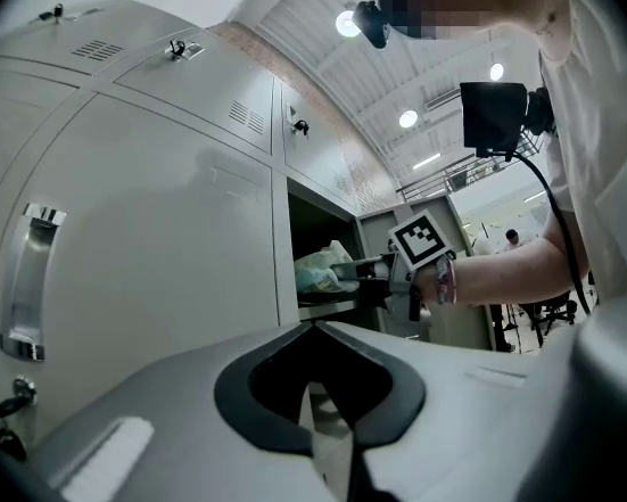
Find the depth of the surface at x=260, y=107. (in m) 0.28 m
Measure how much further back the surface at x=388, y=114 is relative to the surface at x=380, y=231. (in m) 3.16 m
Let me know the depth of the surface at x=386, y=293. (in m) 0.26 m
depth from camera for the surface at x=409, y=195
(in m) 4.72 m
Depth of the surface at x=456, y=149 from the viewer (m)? 3.92 m
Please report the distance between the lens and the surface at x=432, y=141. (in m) 4.10 m
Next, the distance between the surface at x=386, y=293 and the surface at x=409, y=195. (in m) 5.56 m
